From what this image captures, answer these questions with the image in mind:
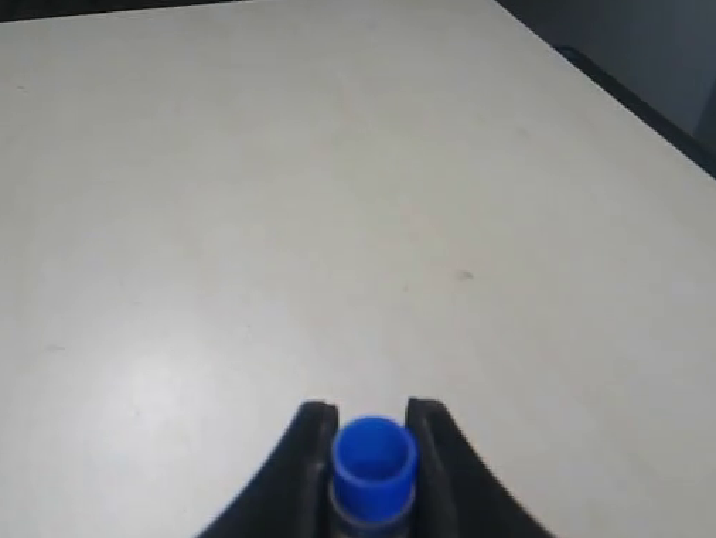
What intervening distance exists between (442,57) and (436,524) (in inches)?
20.69

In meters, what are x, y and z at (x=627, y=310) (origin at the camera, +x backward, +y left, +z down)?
(-0.351, -0.136, 0.021)

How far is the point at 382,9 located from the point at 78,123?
29.9 centimetres

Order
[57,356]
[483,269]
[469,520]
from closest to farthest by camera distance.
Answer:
[469,520], [57,356], [483,269]

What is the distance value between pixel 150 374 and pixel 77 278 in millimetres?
79

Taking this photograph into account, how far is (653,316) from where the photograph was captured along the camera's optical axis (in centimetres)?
34.9

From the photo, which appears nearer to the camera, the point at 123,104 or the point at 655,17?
the point at 123,104

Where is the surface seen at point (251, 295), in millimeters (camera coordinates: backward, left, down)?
(-352, 54, 13)

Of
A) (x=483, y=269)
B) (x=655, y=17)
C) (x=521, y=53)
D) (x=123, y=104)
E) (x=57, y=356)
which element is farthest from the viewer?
(x=655, y=17)

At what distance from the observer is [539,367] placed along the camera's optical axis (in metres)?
0.32

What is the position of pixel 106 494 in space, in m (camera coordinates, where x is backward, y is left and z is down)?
(-0.270, 0.095, 0.086)

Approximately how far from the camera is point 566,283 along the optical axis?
0.36 m

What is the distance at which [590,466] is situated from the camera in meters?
0.28

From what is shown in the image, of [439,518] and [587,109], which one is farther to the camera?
[587,109]

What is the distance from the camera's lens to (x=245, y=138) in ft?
1.52

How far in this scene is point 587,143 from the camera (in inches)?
18.52

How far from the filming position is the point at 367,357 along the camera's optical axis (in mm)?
324

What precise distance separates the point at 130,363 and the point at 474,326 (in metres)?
0.16

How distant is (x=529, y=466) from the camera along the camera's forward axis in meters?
0.28

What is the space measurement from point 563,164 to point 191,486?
1.002 ft

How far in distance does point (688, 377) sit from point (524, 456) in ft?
0.31

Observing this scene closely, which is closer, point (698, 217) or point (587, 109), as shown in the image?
point (698, 217)

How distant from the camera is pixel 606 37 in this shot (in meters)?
1.03
